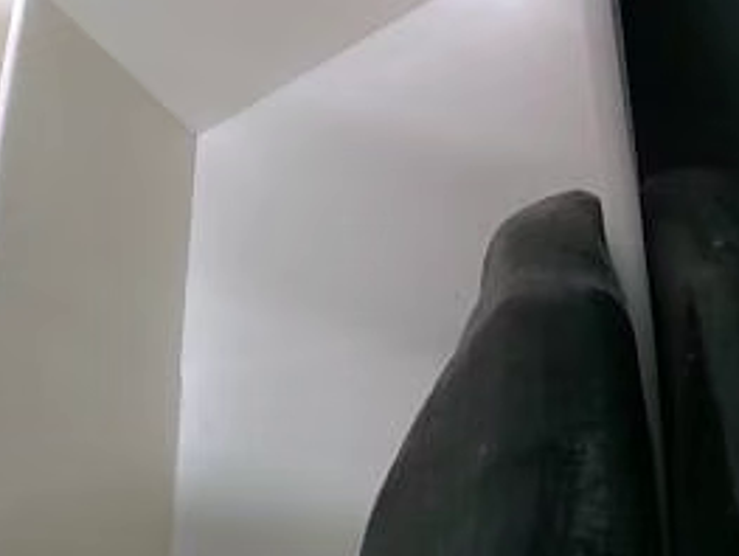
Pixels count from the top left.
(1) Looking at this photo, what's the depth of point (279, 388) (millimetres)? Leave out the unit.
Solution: 132
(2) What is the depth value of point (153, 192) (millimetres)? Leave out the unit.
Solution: 143
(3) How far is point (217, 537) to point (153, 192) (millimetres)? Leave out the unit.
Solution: 42
